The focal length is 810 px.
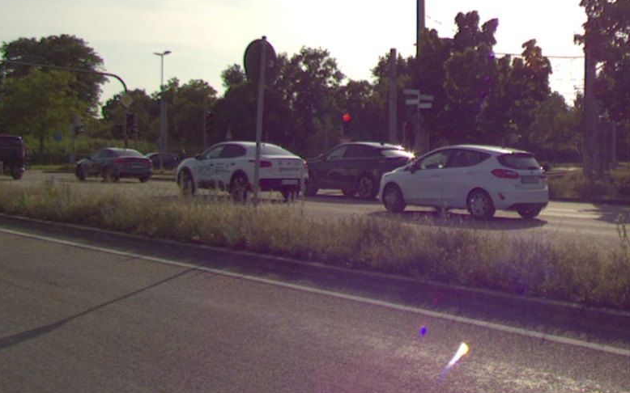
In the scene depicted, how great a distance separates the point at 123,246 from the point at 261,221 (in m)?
2.13

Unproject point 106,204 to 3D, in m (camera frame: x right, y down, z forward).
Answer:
(-2.98, 0.09, 12.73)

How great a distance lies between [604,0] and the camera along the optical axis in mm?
27607

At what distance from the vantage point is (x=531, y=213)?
52.8 ft

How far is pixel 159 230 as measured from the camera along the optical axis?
1148 cm

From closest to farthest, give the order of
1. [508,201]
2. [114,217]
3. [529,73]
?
[114,217] < [508,201] < [529,73]

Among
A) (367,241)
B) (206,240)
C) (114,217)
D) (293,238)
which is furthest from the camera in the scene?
(114,217)

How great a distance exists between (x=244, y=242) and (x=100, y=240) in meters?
3.08

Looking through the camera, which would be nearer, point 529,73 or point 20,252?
point 20,252

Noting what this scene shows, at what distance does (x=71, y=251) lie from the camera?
1105cm

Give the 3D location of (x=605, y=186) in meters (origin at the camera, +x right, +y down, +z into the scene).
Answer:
(9.55, -0.26, 25.51)

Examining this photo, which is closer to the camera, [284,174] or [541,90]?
[284,174]

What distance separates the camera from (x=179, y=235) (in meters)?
10.8

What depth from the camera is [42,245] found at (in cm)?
1184

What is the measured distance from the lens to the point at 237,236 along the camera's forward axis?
9948 mm

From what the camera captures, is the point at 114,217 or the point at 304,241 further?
the point at 114,217

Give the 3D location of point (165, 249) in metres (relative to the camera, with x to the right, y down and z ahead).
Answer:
(-1.81, 0.63, 10.80)

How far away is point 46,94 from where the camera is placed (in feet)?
247

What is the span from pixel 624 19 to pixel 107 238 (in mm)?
21585

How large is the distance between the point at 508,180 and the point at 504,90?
13.8 m

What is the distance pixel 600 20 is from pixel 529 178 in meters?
15.8

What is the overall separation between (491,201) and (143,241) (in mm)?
6737

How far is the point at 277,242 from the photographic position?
30.6ft
